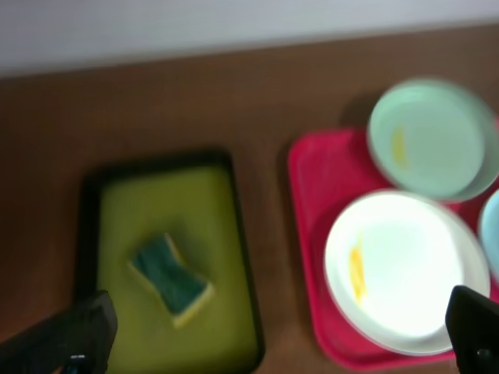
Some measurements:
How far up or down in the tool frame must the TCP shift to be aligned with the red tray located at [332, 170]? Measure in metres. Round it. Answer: Down by 0.11 metres
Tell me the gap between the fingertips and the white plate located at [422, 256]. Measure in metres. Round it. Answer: 0.36 metres
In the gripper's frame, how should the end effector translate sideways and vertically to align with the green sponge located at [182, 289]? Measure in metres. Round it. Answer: Left by 0.11 metres and down by 0.19 metres
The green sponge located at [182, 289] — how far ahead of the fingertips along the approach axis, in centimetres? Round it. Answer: 21 centimetres
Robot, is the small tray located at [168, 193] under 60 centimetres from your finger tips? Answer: Yes
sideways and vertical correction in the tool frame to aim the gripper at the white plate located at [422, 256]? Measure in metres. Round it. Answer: Right by 0.17 metres and down by 0.18 metres
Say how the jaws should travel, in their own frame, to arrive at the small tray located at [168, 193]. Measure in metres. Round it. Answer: Left by 0.15 metres, down by 0.13 metres and forward by 0.32 metres
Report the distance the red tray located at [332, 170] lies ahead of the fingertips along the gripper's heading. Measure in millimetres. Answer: 362 millimetres
